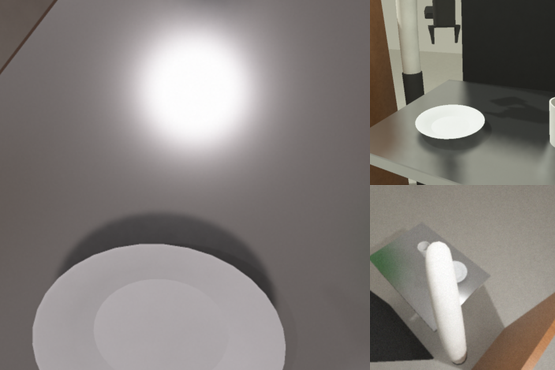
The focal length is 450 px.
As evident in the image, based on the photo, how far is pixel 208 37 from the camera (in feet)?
0.784

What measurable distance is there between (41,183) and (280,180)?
0.478ft

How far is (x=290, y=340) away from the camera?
1.031ft

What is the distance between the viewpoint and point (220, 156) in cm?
26.4

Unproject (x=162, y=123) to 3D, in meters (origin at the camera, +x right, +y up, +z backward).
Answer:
(-0.013, 0.035, -0.258)

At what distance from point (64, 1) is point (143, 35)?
0.144 ft

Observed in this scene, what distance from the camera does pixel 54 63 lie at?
248mm

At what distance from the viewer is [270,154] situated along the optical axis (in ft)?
0.861

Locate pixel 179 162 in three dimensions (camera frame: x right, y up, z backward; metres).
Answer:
(-0.003, 0.013, -0.267)

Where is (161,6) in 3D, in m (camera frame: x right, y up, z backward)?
(-0.012, 0.093, -0.234)

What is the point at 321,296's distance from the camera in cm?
29.9

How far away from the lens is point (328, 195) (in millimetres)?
270

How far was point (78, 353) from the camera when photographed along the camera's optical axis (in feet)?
1.034

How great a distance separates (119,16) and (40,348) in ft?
0.710

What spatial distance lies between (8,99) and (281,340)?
0.222m

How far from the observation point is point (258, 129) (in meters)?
0.257

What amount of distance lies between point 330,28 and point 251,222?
0.120 m
